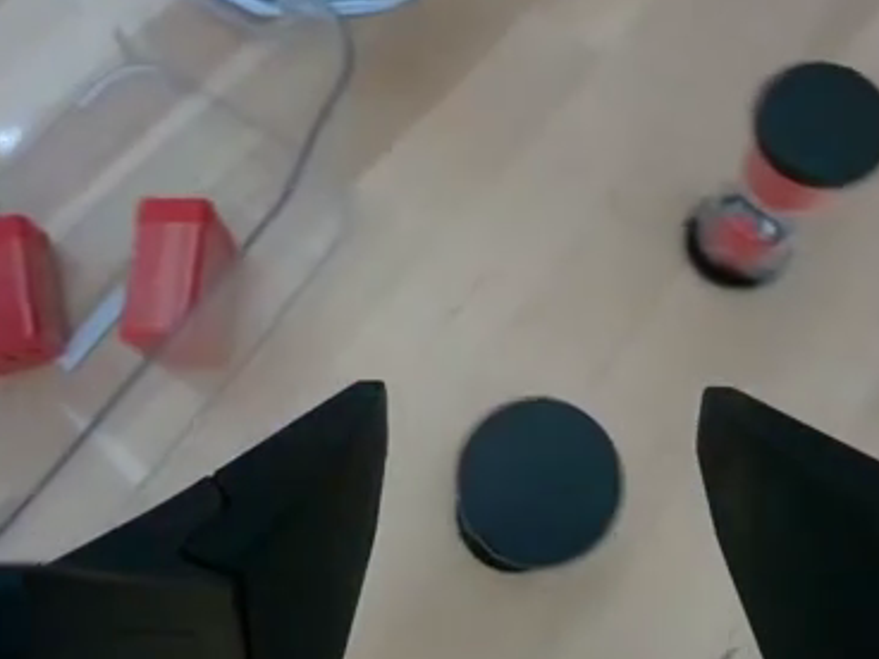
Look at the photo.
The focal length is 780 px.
the short black-capped cylinder at x=538, y=481 measured width: 46 mm
distance from camera to the short black-capped cylinder at x=538, y=481: 211 mm
